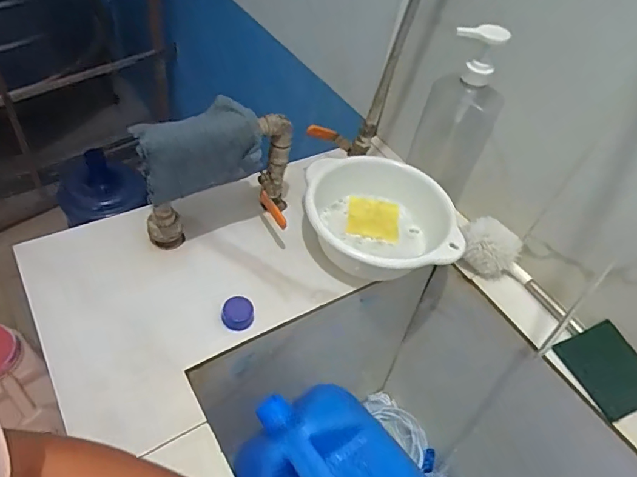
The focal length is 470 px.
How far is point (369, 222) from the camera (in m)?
0.69
